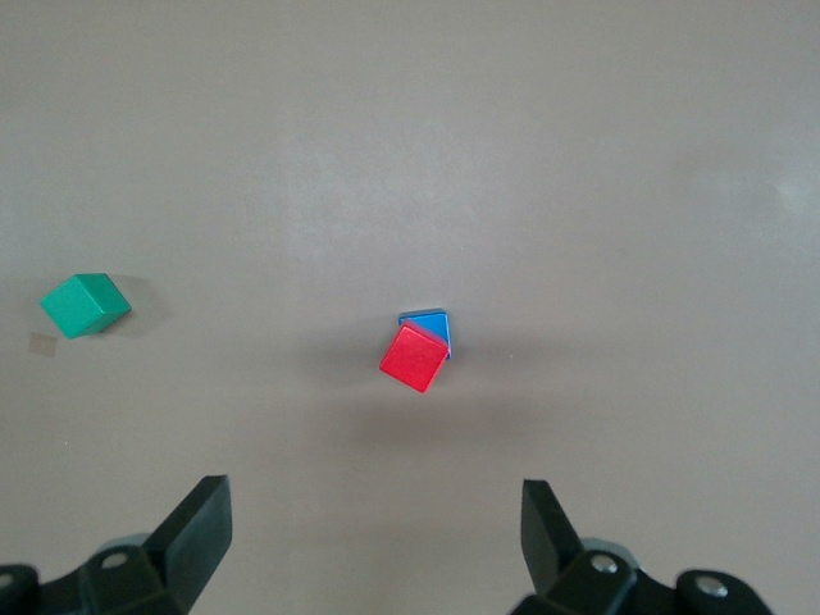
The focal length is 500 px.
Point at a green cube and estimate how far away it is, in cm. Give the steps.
Location: (86, 304)
Endpoints: (68, 281), (103, 329)
Apparent size = √((103 − 68)² + (329 − 281)²) = 59 px
Actual size ≈ 6.0 cm
Depth = focal length × actual size / apparent size = 500 × 6.0 / 59 = 50.8 cm
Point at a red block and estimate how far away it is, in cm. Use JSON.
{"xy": [415, 359], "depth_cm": 46.2}
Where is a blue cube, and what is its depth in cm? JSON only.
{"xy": [431, 323], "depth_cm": 50.6}
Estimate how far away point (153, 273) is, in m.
0.547
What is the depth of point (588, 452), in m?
0.571
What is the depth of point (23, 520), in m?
0.574
